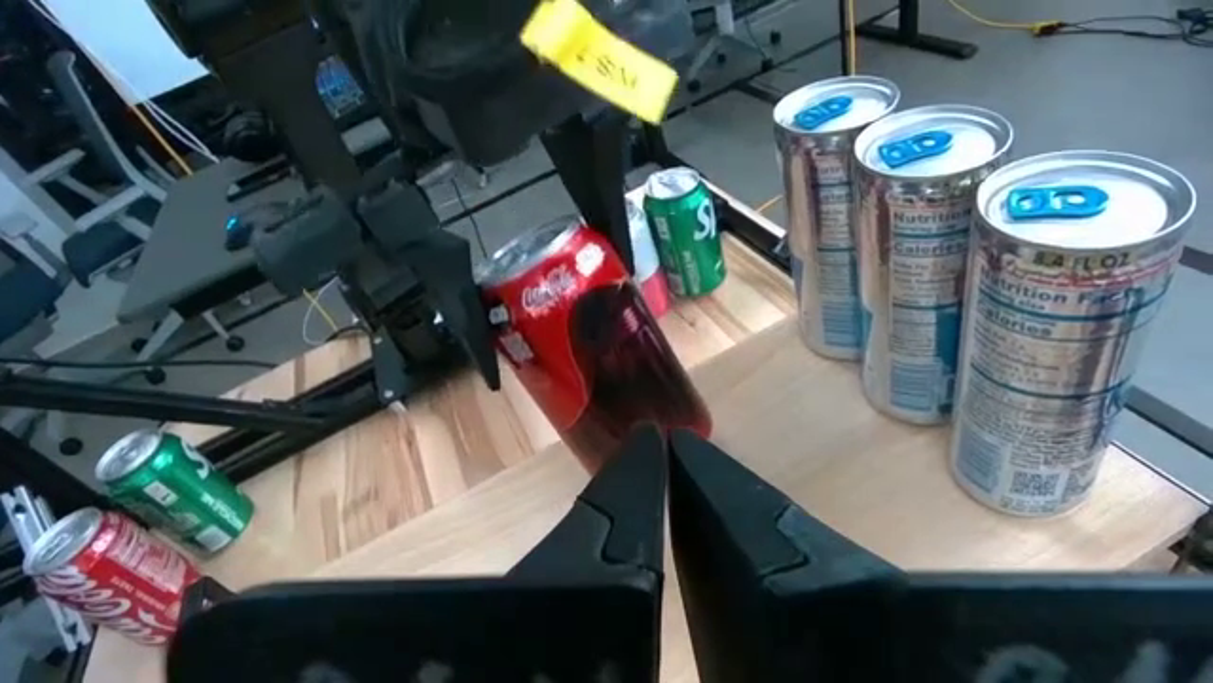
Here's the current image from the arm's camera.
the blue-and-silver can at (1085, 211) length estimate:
139mm
